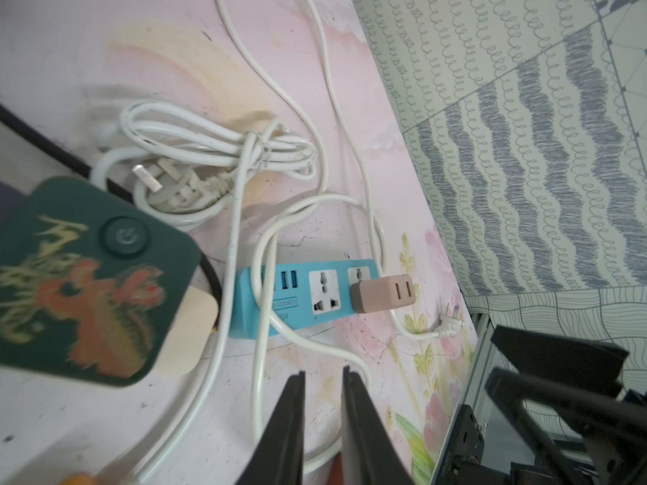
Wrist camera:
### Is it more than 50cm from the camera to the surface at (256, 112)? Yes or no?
no

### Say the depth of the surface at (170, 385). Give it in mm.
around 178mm

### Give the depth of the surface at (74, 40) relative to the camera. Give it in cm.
around 17.6cm

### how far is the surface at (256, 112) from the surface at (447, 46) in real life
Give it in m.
around 0.387m

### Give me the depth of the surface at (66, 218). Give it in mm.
around 90mm

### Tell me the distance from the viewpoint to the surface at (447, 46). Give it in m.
around 0.456m

